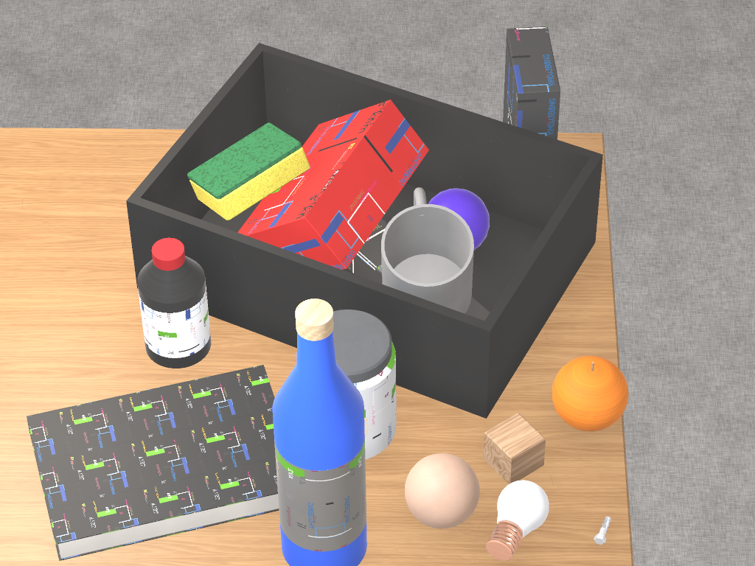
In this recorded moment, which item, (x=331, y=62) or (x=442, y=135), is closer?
(x=442, y=135)

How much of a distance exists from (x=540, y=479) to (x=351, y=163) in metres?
0.353

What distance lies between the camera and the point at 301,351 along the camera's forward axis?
176.9 centimetres

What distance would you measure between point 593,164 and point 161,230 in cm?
42.0

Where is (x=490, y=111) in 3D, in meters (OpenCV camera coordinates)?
(0.173, -0.262, 3.384)

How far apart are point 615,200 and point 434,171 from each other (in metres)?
1.034

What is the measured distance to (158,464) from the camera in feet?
6.561

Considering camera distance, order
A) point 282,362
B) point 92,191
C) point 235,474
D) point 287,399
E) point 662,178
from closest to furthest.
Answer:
point 287,399, point 235,474, point 282,362, point 92,191, point 662,178

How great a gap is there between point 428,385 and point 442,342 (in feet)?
0.219

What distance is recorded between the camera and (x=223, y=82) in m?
3.436

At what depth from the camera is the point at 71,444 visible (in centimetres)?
201.7

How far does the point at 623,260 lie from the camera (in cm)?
315.9

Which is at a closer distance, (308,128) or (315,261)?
(315,261)

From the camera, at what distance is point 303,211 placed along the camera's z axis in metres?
2.072

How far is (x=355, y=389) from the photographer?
1825mm

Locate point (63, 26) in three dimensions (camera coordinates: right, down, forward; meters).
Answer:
(-0.502, -0.409, 3.535)

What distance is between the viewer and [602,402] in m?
2.011
